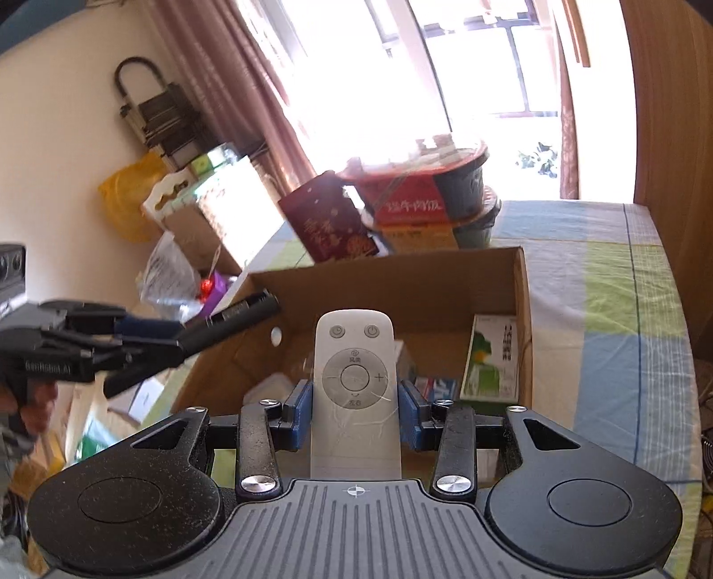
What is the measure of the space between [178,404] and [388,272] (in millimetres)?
274

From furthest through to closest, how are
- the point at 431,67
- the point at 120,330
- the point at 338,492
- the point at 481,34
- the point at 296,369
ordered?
the point at 481,34
the point at 431,67
the point at 296,369
the point at 120,330
the point at 338,492

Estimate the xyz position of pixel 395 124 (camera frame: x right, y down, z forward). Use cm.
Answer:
(21.3, -97.5, 156.9)

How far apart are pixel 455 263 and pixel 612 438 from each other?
24.9 cm

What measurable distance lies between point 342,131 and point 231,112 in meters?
0.655

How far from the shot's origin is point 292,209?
0.475m

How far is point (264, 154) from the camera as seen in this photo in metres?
1.535

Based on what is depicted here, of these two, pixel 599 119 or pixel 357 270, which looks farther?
pixel 599 119

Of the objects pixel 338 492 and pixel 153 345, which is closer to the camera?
pixel 338 492

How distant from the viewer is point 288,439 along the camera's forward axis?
0.098m

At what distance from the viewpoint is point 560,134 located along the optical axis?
1.048m

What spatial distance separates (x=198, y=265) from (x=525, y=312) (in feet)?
4.513

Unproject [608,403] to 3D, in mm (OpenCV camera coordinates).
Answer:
(265, 99, 265)

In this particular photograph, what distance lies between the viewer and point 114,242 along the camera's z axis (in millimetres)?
1397

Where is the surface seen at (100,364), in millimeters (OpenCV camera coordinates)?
(-153, 33, 155)

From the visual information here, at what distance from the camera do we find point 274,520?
0.046 m

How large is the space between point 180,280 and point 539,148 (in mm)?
2244

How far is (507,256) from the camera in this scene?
29.5 centimetres

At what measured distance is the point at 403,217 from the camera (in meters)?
0.434

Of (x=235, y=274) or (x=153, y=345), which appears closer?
(x=153, y=345)

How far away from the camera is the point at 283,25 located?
3.961 feet

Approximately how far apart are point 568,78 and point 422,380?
4.027 ft

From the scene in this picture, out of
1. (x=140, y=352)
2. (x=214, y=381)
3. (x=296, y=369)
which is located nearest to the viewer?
(x=140, y=352)
